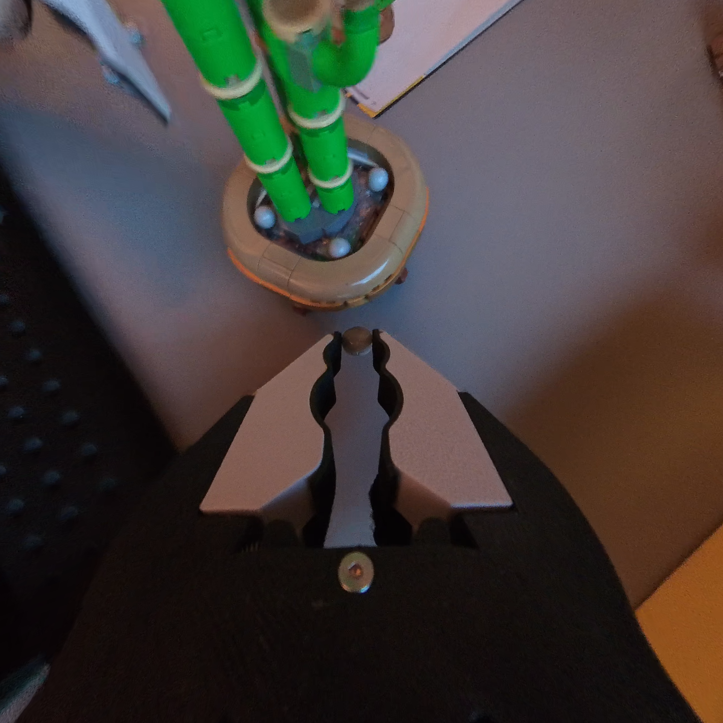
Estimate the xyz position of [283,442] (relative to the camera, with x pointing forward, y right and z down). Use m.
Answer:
(0.079, -0.020, 0.021)

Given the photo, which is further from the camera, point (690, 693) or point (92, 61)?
point (92, 61)

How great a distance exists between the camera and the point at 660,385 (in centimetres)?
16.8

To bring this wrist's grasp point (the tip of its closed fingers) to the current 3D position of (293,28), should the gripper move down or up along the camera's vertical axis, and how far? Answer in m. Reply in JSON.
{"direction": "up", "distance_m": 0.063}

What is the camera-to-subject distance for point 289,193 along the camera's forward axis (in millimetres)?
121

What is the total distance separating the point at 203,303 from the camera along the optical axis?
19.3cm

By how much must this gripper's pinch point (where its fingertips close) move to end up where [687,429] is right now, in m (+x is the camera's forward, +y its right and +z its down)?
(0.010, 0.177, 0.050)

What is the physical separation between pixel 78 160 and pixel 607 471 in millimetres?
396

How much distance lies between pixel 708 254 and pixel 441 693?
26.2 cm

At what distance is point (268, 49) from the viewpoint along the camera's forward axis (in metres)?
0.08

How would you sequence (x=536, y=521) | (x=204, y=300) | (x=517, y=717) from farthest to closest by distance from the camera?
1. (x=204, y=300)
2. (x=536, y=521)
3. (x=517, y=717)

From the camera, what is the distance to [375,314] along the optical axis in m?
0.19

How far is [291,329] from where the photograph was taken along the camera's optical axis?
18.7 cm

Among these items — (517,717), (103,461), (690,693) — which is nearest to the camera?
(517,717)

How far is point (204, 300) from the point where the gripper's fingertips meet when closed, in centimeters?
11.0

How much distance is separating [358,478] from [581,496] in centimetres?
11.9

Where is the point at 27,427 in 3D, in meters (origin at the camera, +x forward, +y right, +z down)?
(0.164, -0.181, 0.036)

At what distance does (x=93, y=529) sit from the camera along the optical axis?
0.503 ft

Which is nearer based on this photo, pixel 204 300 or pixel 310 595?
pixel 310 595

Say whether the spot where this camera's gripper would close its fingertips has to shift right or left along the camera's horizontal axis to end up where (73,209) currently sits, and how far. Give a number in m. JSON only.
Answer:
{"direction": "left", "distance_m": 0.199}

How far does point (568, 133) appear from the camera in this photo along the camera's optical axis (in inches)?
7.80

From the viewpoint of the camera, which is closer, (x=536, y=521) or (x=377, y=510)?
(x=536, y=521)

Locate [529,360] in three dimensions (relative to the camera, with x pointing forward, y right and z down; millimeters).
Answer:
(175, 97, -1)

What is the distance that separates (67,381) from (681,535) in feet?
1.10

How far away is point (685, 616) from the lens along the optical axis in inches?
5.17

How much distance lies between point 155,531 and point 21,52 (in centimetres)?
40.0

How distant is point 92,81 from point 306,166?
24.0 centimetres
